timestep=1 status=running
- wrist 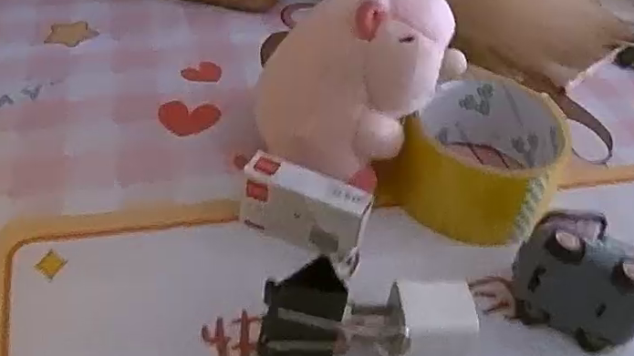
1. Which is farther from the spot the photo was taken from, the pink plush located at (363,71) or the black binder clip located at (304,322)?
pink plush
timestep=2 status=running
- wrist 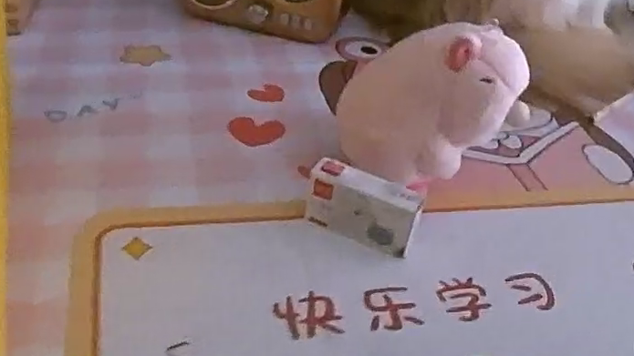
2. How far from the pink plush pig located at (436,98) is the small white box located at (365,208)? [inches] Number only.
2.4
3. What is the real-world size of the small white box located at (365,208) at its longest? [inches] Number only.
2.1
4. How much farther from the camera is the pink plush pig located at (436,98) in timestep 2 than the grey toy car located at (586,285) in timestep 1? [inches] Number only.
2.6
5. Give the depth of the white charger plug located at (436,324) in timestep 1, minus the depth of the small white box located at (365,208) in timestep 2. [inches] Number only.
-3.2
